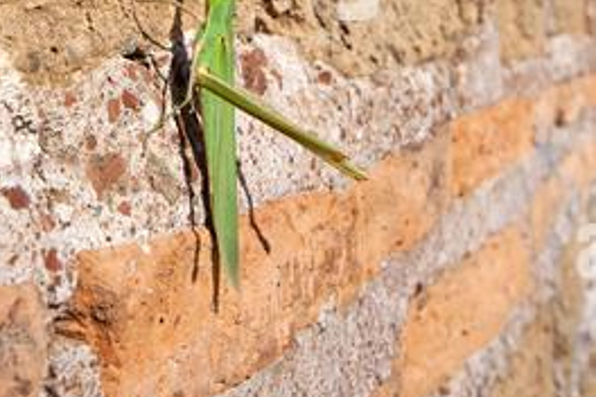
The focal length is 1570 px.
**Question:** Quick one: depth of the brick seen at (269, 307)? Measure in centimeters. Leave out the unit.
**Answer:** 35.4

